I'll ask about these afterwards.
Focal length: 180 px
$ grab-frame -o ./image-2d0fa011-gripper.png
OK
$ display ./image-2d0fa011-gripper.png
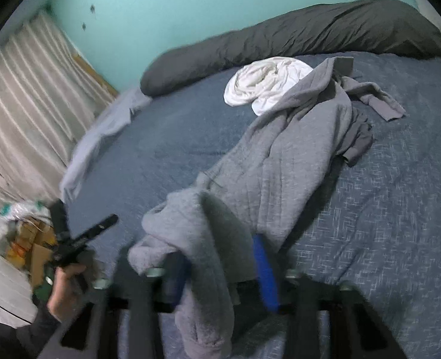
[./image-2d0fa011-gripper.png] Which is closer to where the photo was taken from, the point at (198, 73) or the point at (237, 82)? the point at (237, 82)
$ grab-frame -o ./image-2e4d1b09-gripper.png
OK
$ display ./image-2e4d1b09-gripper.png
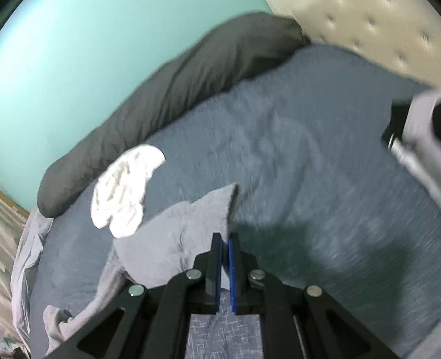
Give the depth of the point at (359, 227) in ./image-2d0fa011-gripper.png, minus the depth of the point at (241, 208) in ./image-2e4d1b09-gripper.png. -10.9 centimetres
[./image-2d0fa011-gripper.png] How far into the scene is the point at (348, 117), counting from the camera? about 27.5 centimetres
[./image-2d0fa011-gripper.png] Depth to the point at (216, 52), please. about 78.3 centimetres
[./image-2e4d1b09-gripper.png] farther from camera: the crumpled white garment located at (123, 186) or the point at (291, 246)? the crumpled white garment located at (123, 186)
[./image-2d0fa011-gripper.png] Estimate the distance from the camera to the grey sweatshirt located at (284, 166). about 27.8 centimetres
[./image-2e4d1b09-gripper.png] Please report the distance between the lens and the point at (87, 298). about 33.0 centimetres
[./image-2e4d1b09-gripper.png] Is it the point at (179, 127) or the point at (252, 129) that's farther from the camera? the point at (179, 127)
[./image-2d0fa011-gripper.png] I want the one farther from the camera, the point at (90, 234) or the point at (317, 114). the point at (317, 114)
